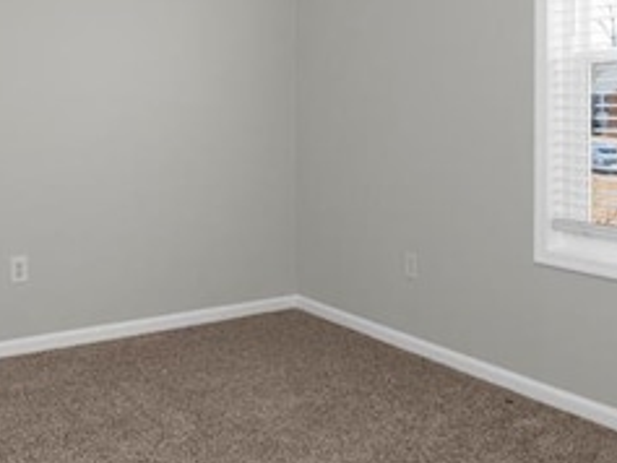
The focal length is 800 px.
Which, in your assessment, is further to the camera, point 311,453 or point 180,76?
point 180,76

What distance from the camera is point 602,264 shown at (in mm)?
3178

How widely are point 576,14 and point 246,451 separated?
2.10 metres

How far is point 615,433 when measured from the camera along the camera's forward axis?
10.4 feet

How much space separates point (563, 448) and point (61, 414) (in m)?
1.88

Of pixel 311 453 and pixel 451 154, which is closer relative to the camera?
pixel 311 453

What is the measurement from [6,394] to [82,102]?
145 cm

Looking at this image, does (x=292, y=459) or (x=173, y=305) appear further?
(x=173, y=305)

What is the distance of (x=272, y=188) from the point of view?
15.4 ft

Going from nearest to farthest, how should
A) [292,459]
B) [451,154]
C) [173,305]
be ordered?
1. [292,459]
2. [451,154]
3. [173,305]

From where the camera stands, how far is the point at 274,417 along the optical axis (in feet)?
10.7

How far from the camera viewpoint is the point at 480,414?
3317 millimetres

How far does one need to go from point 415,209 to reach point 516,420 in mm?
1131

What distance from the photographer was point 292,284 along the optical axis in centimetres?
486

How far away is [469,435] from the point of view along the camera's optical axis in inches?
123

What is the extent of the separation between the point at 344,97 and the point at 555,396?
184 centimetres

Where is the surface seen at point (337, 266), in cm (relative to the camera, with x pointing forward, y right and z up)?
(454, 15, -18)

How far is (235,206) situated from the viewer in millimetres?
4577

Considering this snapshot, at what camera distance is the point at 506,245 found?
354 cm

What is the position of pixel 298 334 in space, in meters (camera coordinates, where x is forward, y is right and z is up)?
(4.34, -0.06, -0.52)

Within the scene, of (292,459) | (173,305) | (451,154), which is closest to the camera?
(292,459)

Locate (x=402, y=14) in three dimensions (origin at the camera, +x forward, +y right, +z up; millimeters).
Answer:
(3902, 464, 1088)

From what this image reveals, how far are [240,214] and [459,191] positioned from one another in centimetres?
139
